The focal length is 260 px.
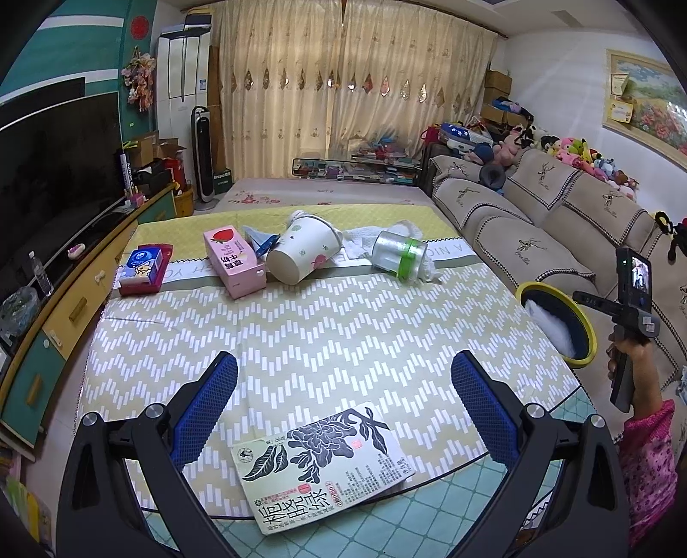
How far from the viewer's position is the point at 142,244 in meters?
0.360

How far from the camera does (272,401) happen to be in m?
0.221

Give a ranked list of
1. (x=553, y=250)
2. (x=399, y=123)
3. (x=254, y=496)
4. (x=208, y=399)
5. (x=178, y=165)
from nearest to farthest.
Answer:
(x=208, y=399), (x=254, y=496), (x=553, y=250), (x=178, y=165), (x=399, y=123)

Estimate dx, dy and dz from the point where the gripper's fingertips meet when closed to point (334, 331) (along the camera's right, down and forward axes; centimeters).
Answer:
(-0.7, 1.9, 16.6)

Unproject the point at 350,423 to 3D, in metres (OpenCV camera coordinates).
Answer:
(0.007, 0.107, 0.183)

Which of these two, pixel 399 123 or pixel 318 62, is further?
pixel 399 123

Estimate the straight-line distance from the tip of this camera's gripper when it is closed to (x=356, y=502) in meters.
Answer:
0.117

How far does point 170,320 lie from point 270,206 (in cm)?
171.9

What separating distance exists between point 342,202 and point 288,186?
58.8 centimetres

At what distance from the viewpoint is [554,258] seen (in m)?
1.025

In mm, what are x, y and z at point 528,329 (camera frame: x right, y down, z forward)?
(281, 69, 320)

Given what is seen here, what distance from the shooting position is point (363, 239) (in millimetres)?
429

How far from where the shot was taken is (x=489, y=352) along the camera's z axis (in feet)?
0.938

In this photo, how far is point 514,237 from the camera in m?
1.207

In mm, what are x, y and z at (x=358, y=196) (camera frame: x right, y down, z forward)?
(145, -731, 2129)

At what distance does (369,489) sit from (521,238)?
1.466 m

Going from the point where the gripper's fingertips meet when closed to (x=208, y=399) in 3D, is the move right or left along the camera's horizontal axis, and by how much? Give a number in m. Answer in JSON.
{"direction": "left", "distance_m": 0.048}

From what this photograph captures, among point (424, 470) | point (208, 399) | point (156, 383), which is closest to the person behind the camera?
point (208, 399)

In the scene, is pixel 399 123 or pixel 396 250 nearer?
pixel 396 250

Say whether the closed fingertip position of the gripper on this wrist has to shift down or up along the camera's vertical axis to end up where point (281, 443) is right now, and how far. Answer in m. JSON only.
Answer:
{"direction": "down", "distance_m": 0.083}

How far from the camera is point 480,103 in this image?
2.184 meters

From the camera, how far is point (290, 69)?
2.033 metres

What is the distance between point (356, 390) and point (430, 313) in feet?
0.499

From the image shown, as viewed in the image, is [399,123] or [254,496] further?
[399,123]

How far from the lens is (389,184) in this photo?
2462 millimetres

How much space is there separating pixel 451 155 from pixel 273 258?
92.43 inches

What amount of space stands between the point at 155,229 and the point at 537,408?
0.548m
